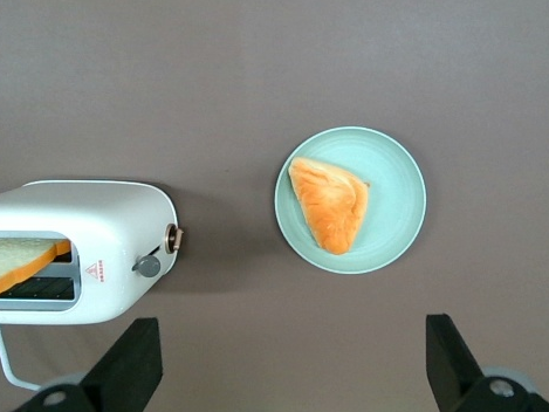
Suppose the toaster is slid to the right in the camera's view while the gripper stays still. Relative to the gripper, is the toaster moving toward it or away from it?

Toward it

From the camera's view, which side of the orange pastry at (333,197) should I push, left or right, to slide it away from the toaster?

Left

